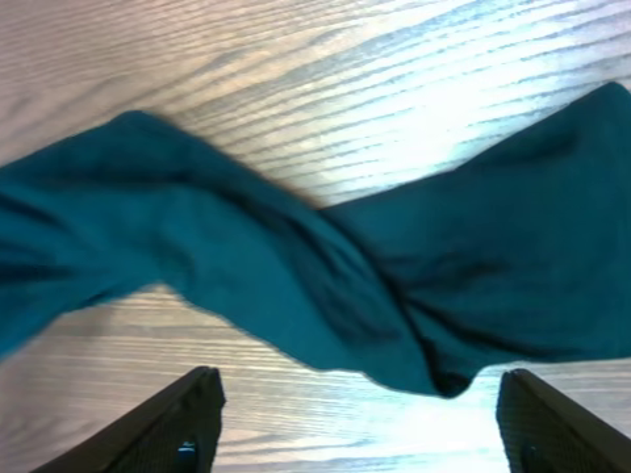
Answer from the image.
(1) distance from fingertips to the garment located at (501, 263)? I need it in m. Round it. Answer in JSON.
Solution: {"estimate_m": 0.19}
